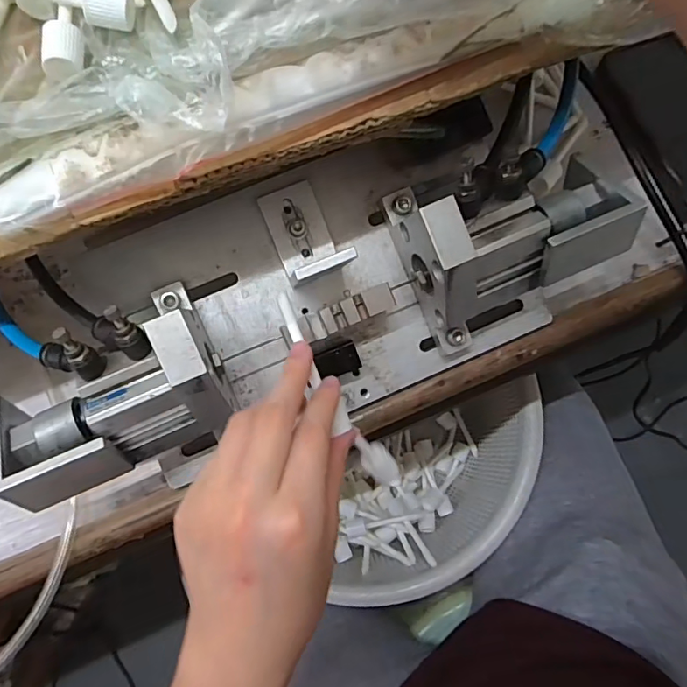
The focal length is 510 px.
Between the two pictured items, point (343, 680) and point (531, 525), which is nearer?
point (343, 680)

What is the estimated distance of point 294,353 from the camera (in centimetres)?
27.1

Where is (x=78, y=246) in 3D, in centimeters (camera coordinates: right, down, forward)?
(-17.4, -6.4, 32.9)

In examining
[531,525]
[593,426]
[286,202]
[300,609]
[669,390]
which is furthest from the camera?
[669,390]

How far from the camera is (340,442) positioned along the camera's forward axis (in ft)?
0.877

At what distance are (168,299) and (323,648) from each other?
338 mm

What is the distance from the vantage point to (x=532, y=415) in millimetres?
532

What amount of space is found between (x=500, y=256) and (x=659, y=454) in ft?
3.247

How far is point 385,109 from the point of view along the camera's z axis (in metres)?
0.251

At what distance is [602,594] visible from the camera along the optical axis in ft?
1.418

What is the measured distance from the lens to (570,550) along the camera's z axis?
1.458ft

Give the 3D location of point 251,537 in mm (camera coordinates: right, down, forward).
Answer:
(-36, 77, 201)

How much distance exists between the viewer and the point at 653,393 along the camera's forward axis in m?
1.154

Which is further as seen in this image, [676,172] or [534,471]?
[534,471]

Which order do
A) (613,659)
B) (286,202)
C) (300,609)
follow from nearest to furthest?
(300,609) → (286,202) → (613,659)

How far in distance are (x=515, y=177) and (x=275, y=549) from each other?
0.222 meters

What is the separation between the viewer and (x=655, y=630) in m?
0.419

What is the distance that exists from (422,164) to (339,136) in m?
0.109

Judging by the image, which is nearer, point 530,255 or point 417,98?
point 417,98

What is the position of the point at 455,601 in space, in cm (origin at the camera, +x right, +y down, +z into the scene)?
(12.0, 27.7, 55.9)

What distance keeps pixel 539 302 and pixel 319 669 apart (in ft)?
1.143

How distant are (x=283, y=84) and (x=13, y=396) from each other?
0.300 meters

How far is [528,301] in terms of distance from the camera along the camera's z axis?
1.173 feet
